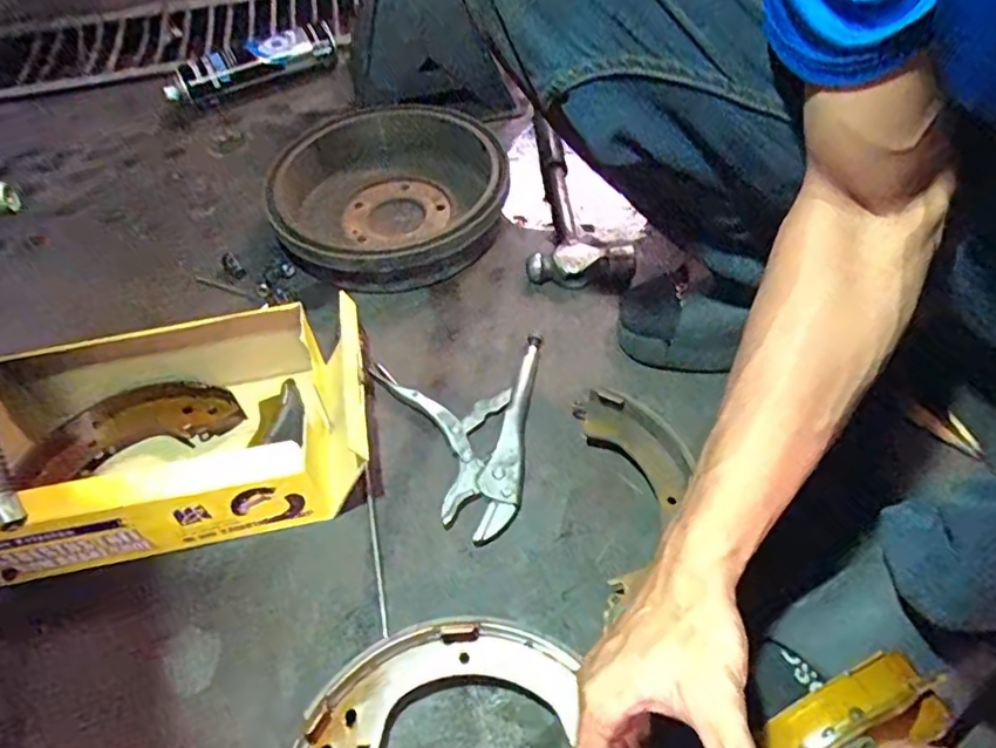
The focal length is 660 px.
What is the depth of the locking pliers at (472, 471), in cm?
62.4
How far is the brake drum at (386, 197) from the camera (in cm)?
83.1
